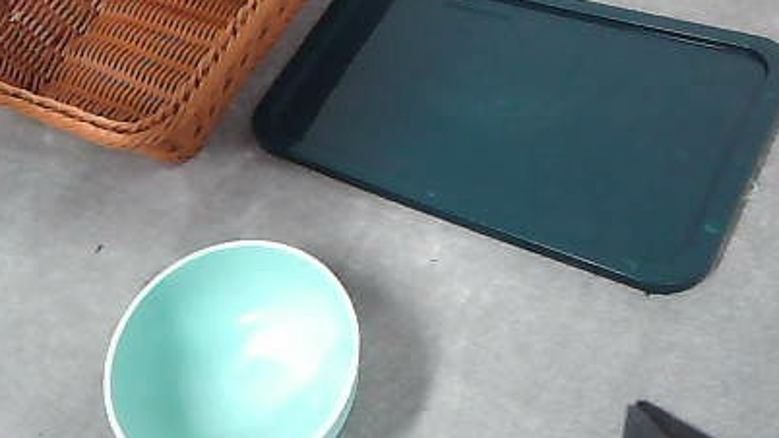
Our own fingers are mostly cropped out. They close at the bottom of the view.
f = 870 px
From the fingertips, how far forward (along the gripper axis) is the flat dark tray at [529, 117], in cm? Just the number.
36.7

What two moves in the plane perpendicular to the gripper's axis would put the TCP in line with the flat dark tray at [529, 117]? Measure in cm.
12.6 right; 4.8 down

